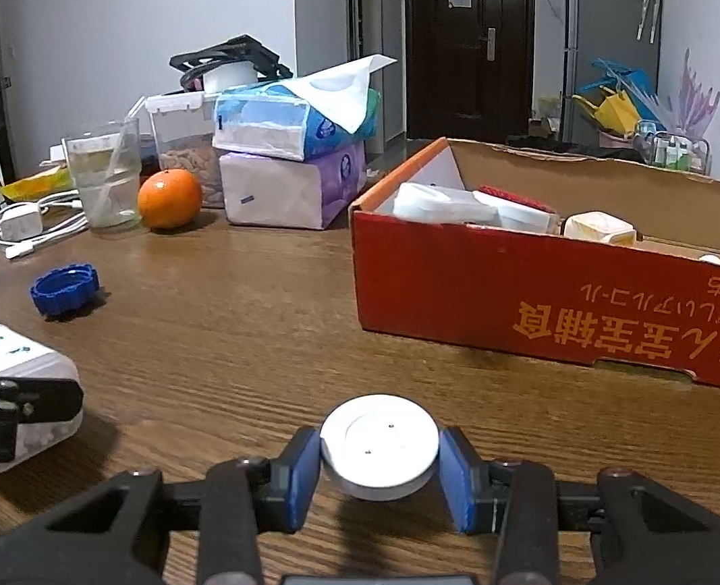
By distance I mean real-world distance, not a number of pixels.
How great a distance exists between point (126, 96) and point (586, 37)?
2849 mm

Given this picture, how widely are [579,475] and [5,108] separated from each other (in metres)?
4.79

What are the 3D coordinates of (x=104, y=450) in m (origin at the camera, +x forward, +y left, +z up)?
(0.201, 0.118, -0.071)

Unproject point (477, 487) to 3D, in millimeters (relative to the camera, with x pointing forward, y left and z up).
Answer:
(96, -24, -40)

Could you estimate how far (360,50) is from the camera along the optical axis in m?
3.55

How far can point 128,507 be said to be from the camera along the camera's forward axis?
0.07 metres

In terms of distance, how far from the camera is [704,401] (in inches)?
8.22

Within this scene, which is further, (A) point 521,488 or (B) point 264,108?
(B) point 264,108

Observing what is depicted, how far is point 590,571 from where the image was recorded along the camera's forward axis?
135 millimetres

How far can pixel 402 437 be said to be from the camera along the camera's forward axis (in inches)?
5.69

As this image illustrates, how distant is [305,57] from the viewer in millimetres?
2607

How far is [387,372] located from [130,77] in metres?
3.30

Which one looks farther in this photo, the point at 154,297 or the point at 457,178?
the point at 457,178

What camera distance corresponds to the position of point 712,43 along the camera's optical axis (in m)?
1.46

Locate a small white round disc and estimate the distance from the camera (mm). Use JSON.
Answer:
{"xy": [379, 444], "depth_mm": 143}

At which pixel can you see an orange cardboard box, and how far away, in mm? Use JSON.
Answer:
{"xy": [582, 306], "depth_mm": 227}

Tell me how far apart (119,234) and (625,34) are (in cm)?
289.2

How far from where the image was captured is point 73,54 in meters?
2.85

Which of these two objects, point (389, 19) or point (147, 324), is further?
point (389, 19)
